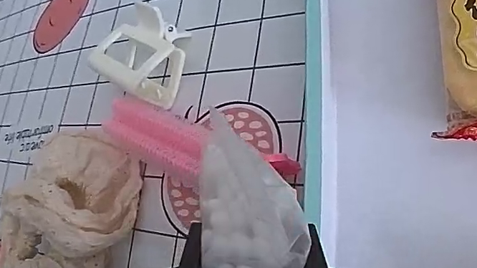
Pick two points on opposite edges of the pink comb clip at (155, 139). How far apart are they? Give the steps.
Real size: about 2.8 cm
Edge pixels: (146, 162), (169, 110)
Apparent size = sqrt((169 - 146)^2 + (162 - 110)^2) = 57 px
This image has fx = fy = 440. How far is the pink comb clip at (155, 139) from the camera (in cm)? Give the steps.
Depth = focal length * real size / apparent size = 440 * 2.8 / 57 = 21.6 cm
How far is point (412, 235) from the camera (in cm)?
15.8
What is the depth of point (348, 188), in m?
0.18
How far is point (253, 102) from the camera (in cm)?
21.6
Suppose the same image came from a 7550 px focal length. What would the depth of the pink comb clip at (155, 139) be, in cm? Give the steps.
Depth = focal length * real size / apparent size = 7550 * 2.8 / 57 = 370.9 cm
